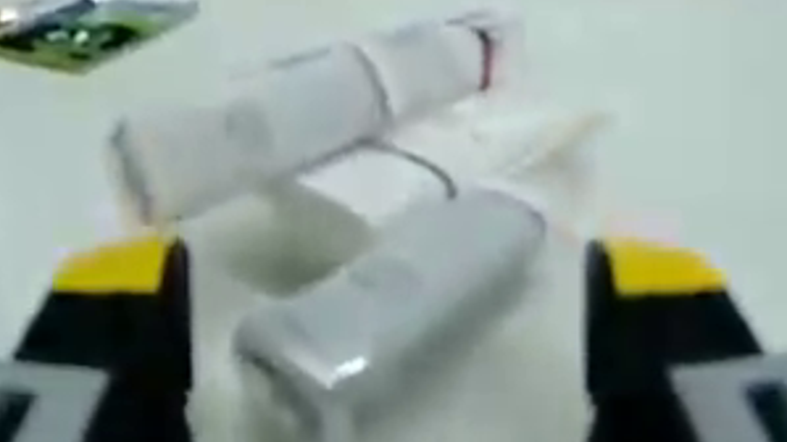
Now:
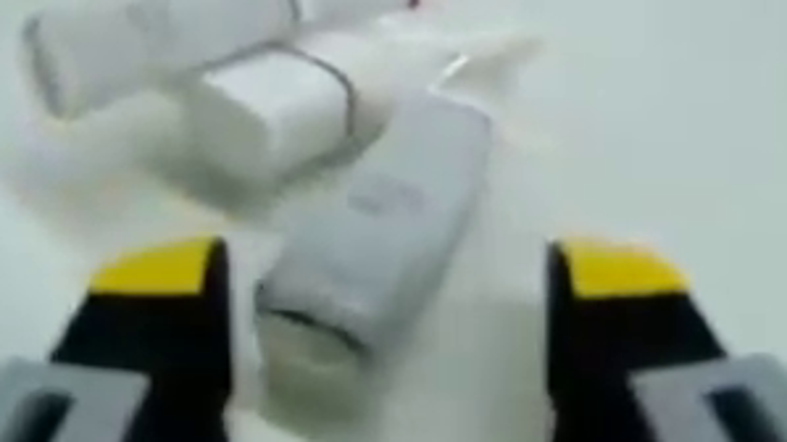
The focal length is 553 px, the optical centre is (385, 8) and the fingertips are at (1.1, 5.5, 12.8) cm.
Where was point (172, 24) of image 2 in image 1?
[264, 128]
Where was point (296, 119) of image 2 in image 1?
[397, 218]
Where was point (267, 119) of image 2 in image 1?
[368, 220]
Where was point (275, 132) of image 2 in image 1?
[376, 232]
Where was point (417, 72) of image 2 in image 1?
[503, 160]
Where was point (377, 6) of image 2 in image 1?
[454, 92]
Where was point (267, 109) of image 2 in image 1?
[367, 209]
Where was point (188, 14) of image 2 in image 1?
[279, 116]
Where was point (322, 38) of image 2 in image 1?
[409, 130]
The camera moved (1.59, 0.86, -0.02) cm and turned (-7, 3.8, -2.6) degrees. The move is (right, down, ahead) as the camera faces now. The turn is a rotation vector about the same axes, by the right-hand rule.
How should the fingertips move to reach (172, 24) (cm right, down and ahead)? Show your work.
Same point in image 1: (264, 128)
Lens distortion: too large to triangulate
Estimated depth ≈ 14.7 cm
Right of the camera ≈ -6.0 cm
Down from the camera ≈ 0.5 cm
From the fingertips = (right, down, depth) - fingertips = (-6.0, 0.5, 14.7) - (1.1, 5.5, 12.8) = (-7.1, -5.0, 1.9) cm
If I closed now, would that point be between the fingertips? no
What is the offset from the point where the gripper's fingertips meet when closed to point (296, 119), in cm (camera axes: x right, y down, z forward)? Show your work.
Same point in image 1: (397, 218)
Lens distortion: small
With the camera's turn undone = (397, 218) rotated by (7, -3.8, 2.6) degrees = (353, 143)
Shift in x = 353 - 296 = 57 px
Pixels from centre = 353 - 385 = -32 px
Depth = (focal length * move right - pixels from centre * move ahead) / shift = (553 * 1.59 - (-32) * (-0.02)) / 57 = (879.27 - 0.64) / 57 = 878.63 / 57 = 15.4 cm
Right of the camera ≈ -2.6 cm
Down from the camera ≈ 3.2 cm
From the fingertips = (right, down, depth) - fingertips = (-2.6, 3.2, 15.4) - (1.1, 5.5, 12.8) = (-3.7, -2.3, 2.6) cm
If I closed now, would that point be between the fingertips? no
